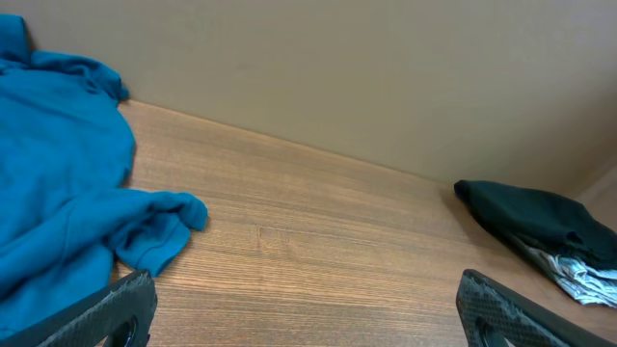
Input: Gripper needs to go left or right to reach the blue cloth seen at 78,222?
Output: left
Input: Moving forward 3 inches along where it's aimed, does the hand stay short of the blue cloth seen at 78,222?
Output: yes
